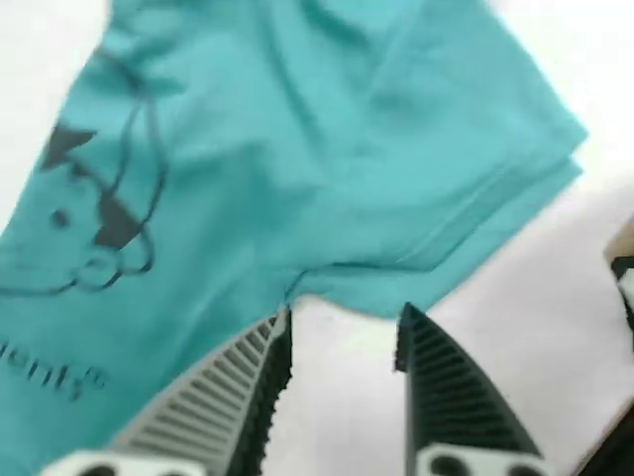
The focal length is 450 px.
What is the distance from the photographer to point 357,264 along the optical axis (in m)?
0.218

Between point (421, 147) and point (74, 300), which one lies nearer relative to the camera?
point (421, 147)

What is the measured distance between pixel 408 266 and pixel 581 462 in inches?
5.14

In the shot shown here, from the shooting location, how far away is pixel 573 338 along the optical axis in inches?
8.36

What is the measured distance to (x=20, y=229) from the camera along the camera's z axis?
0.234 meters

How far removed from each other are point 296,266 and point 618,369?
0.527 feet

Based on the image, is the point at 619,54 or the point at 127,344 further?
the point at 127,344

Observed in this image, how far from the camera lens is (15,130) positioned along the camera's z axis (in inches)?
8.90

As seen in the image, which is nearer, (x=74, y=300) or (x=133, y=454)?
(x=133, y=454)

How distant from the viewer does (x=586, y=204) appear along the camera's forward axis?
0.203 m

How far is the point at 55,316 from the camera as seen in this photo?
0.784 feet

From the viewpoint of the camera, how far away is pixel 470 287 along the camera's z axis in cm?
21.4

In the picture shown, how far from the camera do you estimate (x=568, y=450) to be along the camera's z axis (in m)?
0.221

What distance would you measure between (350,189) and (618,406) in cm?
16.6

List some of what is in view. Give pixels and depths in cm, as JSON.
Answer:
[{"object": "teal shirt", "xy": [298, 149], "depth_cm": 21.3}]

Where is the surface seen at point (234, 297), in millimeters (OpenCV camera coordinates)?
(-43, 30, 227)

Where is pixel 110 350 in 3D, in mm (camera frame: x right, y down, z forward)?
(-110, 59, 238)

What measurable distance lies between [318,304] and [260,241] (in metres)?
0.043
